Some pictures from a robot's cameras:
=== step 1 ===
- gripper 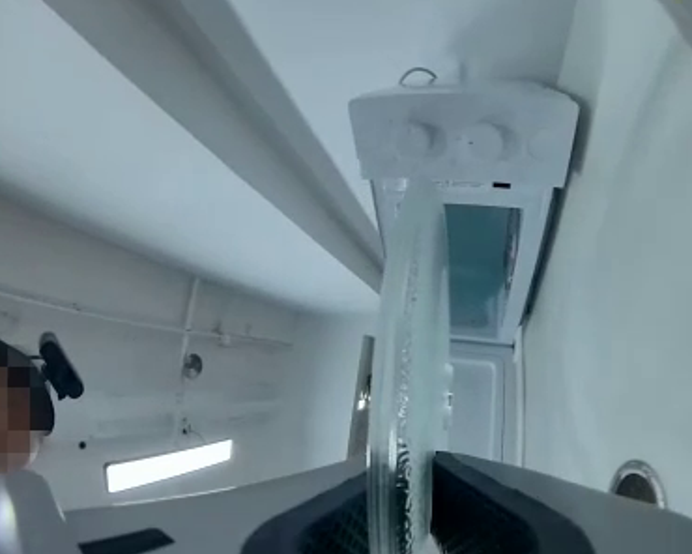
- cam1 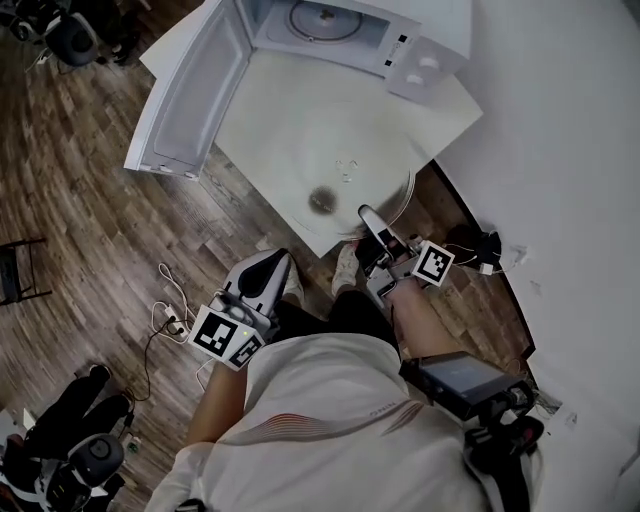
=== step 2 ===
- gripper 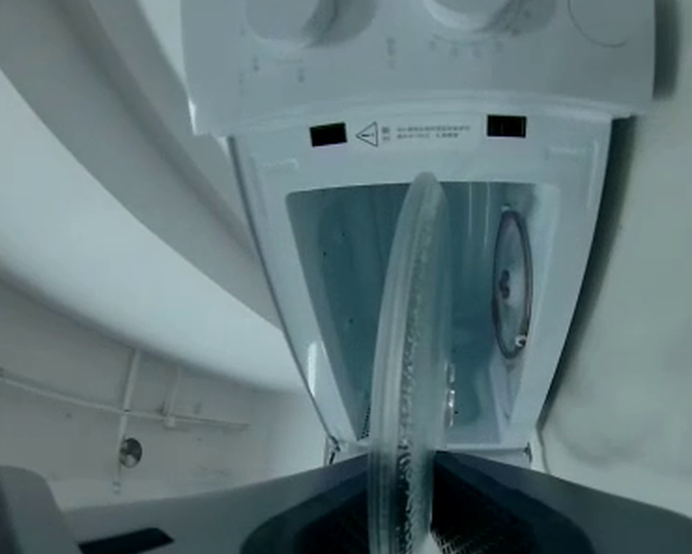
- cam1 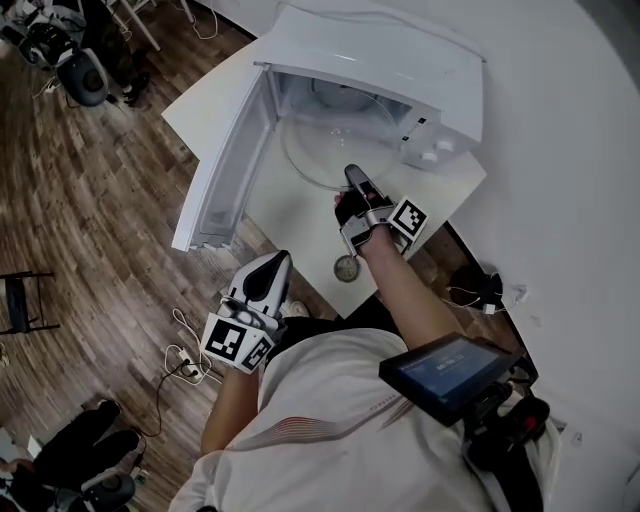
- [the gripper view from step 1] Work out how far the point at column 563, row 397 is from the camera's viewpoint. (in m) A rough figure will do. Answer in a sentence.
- The distance from the camera to the point at column 563, row 397 comes out to 0.2 metres.
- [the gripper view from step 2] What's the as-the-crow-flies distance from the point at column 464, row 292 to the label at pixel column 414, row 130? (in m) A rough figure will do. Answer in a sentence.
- The segment joining the point at column 464, row 292 and the label at pixel column 414, row 130 has a length of 0.3 metres.
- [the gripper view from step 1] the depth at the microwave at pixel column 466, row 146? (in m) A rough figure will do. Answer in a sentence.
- In camera coordinates, the microwave at pixel column 466, row 146 has a depth of 0.3 metres.
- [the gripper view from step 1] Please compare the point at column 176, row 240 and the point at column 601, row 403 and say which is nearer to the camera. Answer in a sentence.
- Of the point at column 176, row 240 and the point at column 601, row 403, the camera is closer to the point at column 601, row 403.
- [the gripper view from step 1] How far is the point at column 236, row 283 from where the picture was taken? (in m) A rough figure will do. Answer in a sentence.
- The point at column 236, row 283 has a depth from the camera of 2.5 metres.
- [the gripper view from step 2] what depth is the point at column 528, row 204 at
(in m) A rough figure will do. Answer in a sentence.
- The z-distance from the camera to the point at column 528, row 204 is 0.2 metres.
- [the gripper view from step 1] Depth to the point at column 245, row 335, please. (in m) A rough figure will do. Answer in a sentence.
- The picture puts the point at column 245, row 335 at a depth of 3.1 metres.
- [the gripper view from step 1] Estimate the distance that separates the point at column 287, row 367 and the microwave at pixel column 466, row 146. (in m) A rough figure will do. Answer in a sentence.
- Measured point to point, the point at column 287, row 367 and the microwave at pixel column 466, row 146 are 3.9 metres apart.
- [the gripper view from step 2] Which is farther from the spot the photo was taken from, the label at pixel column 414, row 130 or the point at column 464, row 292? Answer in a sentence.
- Between the label at pixel column 414, row 130 and the point at column 464, row 292, the greater distance from the camera belongs to the point at column 464, row 292.
